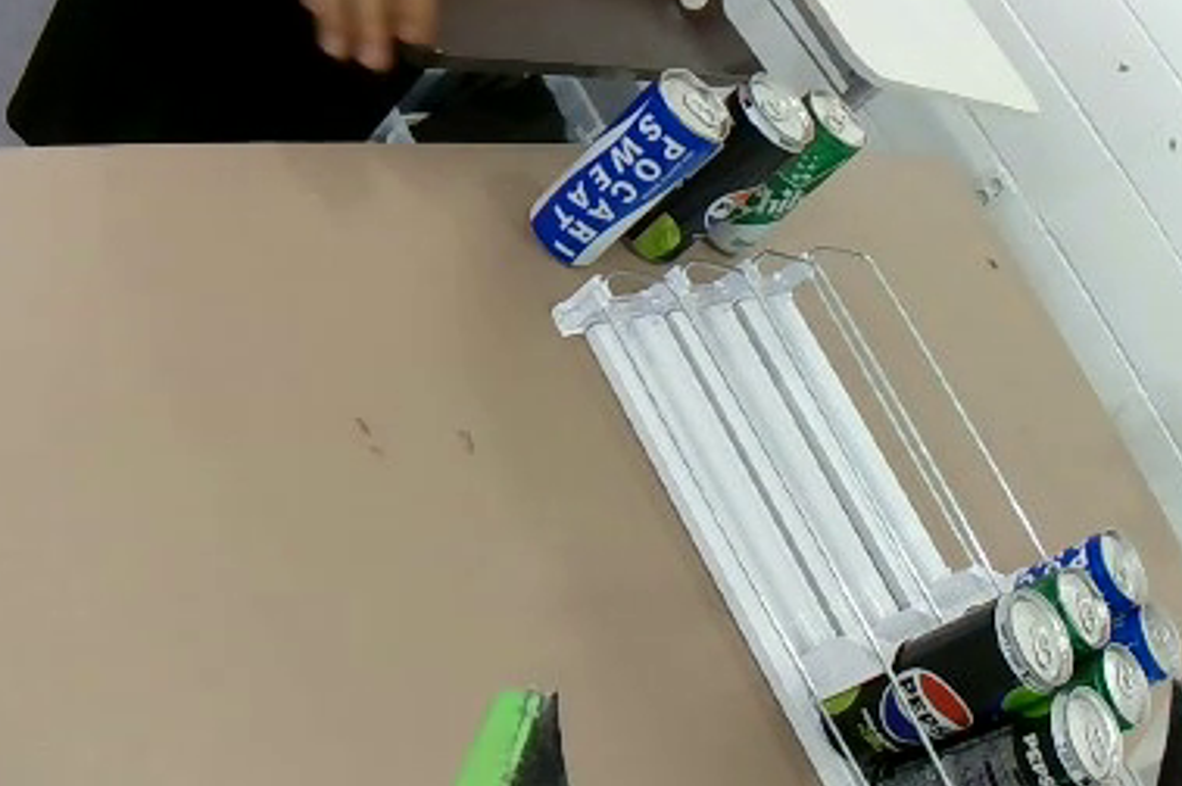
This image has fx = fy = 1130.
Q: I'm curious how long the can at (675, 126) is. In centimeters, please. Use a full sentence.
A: Measured end to end, the can at (675, 126) is approximately 13.7 cm.
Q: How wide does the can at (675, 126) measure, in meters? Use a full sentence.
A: A grasp on the can at (675, 126) requires a jaw opening of about 0.050 m.
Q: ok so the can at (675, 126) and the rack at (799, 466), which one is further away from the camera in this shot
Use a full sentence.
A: Of the pair the can at (675, 126) and the rack at (799, 466), the one farther out is the rack.
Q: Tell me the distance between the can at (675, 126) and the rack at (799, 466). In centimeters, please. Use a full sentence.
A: Going straight from the can at (675, 126) to the rack at (799, 466) covers 23.6 cm.
